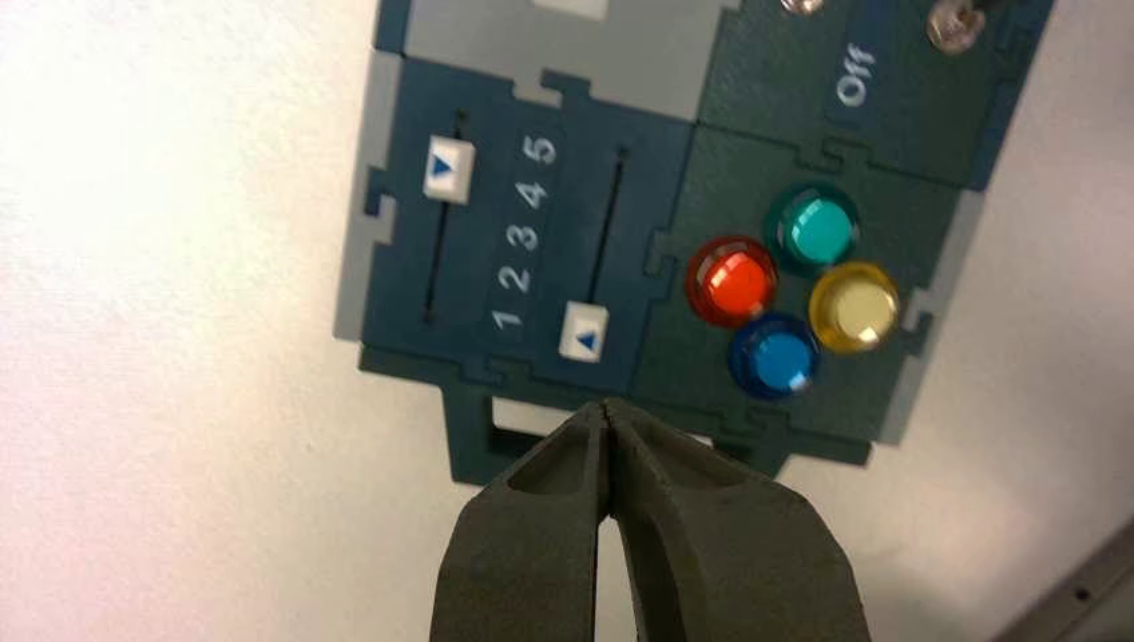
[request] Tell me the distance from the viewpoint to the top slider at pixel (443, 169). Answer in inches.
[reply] Roughly 7.1 in from the viewpoint.
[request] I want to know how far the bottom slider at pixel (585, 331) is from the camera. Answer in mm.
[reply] Depth: 195 mm.
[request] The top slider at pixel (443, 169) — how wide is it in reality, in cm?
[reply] The top slider at pixel (443, 169): about 1.4 cm.
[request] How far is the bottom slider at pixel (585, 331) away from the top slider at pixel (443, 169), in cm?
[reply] About 6.9 cm.
